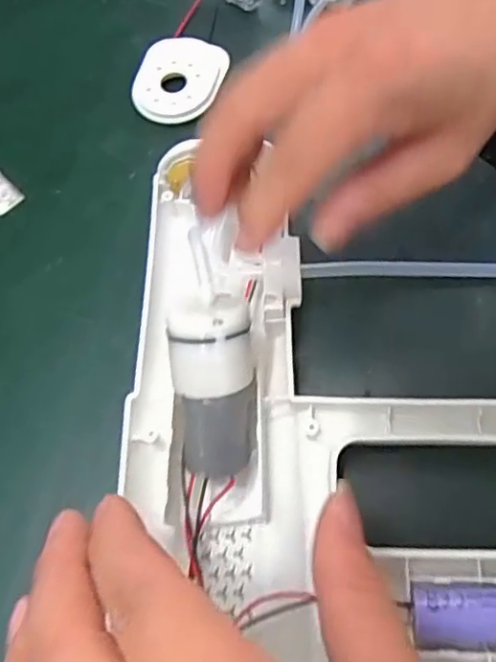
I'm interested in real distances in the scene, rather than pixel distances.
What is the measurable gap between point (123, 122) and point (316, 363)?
175 mm

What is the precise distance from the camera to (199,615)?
0.497 feet

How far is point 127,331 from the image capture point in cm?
29.7

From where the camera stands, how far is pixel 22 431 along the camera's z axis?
0.946ft

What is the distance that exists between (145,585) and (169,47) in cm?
28.2

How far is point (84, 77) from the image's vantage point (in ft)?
1.12

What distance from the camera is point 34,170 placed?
32.9cm

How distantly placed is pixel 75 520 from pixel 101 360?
0.11 metres

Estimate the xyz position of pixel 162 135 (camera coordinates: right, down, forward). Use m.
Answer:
(-0.047, -0.109, 0.328)

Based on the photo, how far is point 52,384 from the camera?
0.29 metres

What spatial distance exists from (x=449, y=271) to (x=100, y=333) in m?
0.16

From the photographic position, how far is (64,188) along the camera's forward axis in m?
0.33

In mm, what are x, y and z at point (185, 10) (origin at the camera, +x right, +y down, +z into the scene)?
(-40, -199, 350)

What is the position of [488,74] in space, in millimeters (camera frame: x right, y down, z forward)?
(75, -80, 171)

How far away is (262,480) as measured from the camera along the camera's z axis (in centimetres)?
26.0

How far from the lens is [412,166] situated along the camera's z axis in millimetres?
189

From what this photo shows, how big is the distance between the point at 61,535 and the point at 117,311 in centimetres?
13.4

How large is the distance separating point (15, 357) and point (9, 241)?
60 mm
